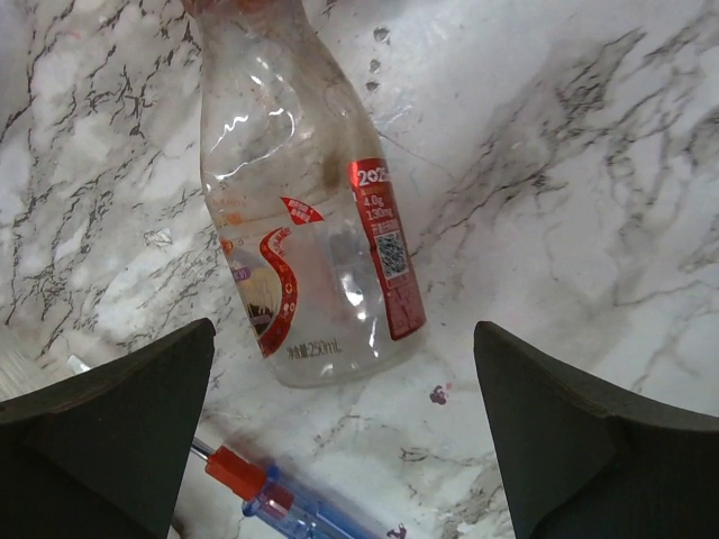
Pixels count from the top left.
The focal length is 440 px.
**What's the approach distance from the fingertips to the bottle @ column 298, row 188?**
About 2.7 cm

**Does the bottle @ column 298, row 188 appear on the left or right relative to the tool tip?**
Left

